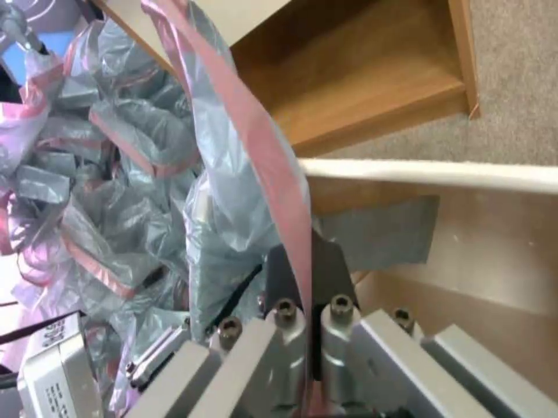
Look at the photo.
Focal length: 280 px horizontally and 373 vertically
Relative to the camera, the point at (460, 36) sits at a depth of 37.3 centimetres.
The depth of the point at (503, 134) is 41.6 centimetres.
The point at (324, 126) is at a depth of 53.8 centimetres.
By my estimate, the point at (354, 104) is 50.8 centimetres from the camera.
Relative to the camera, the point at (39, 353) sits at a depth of 12.6 centimetres.
